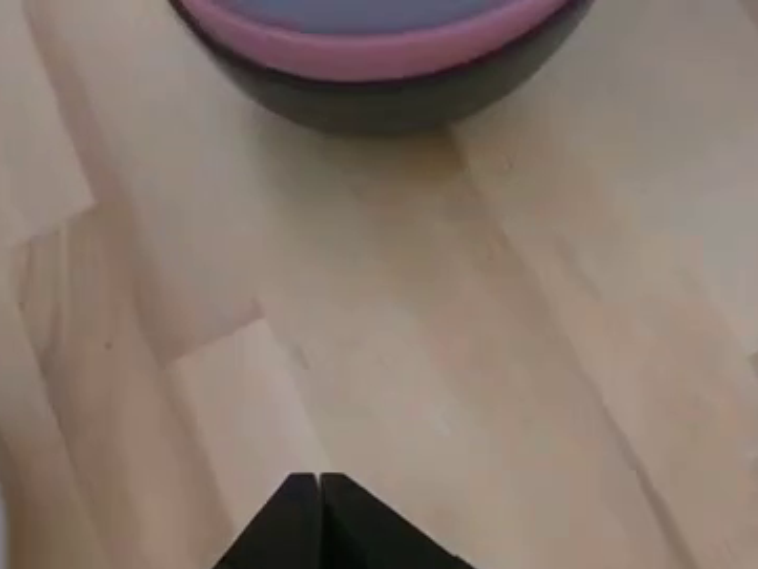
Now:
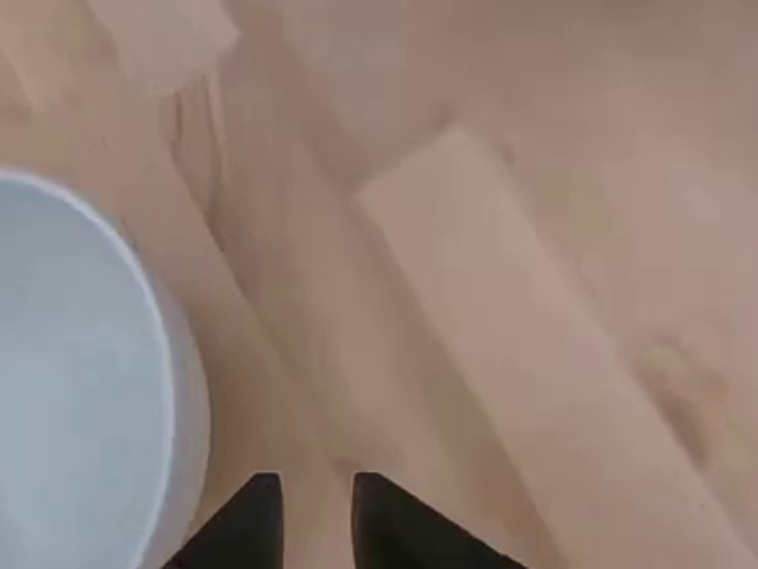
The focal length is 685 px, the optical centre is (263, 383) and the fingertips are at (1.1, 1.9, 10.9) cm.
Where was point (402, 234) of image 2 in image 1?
[205, 405]
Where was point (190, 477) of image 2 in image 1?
out of view
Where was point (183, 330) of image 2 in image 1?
out of view
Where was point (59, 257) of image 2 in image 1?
out of view
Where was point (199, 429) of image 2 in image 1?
out of view
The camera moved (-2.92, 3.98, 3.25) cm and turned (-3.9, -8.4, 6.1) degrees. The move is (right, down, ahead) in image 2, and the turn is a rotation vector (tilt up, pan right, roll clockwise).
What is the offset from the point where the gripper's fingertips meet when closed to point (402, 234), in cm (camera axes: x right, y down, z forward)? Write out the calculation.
Match in image 1: (205, 405)
Lens distortion: small
Corrected for the turn = (205, 405) rotated by (3.9, 8.4, -6.1) degrees = (306, 359)
Parallax in y = 359 - 234 = 125 px
Pixels from centre = 359 - 383 = -24 px
Depth = (focal length * move down - pixels from centre * move ahead) / parallax = (685 * 3.98 - (-24) * 3.25) / 125 = (2726.3 - (-78)) / 125 = 2804.3 / 125 = 22.4 cm
Right of the camera = (x - centre x) * depth / focal length = (402 - 263) * 22.4 / 685 = 4.5 cm
Down from the camera = (y - centre y) * depth / focal length = (234 - 383) * 22.4 / 685 = -4.9 cm
From the fingertips = (right, down, depth) - fingertips = (4.5, -4.9, 22.4) - (1.1, 1.9, 10.9) = (3.4, -6.8, 11.5) cm
Between the fingers? no
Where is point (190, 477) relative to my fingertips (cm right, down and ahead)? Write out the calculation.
Match in image 1: out of view, so can't triangulate
Estimated depth ≈ 18.6 cm
Right of the camera = (x - centre x) * depth / focal length = (190 - 263) * 18.6 / 685 = -2.0 cm
Down from the camera = (y - centre y) * depth / focal length = (477 - 383) * 18.6 / 685 = 2.6 cm
From the fingertips = (right, down, depth) - fingertips = (-2.0, 2.6, 18.6) - (1.1, 1.9, 10.9) = (-3.1, 0.7, 7.7) cm
Between the fingers? no
